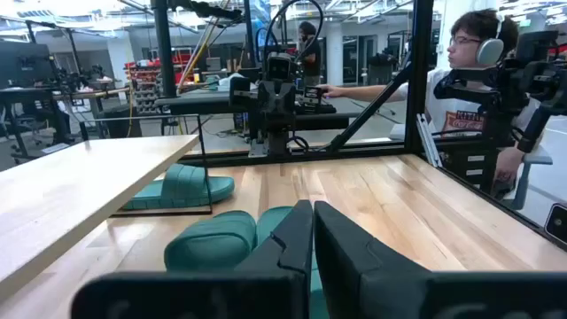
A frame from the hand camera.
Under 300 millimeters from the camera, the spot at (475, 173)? no
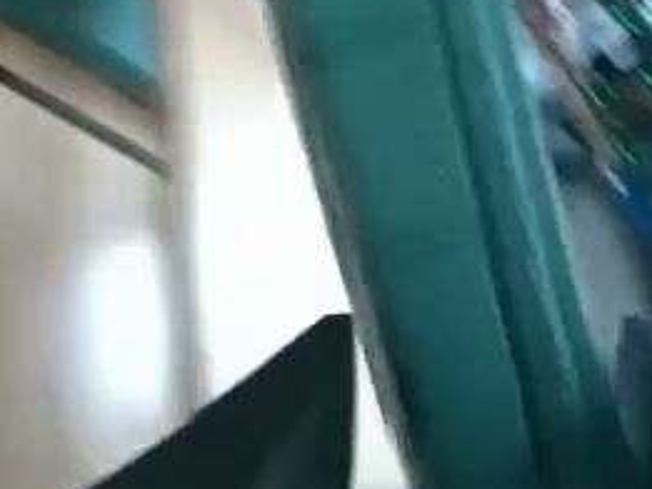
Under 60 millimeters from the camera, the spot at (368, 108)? no
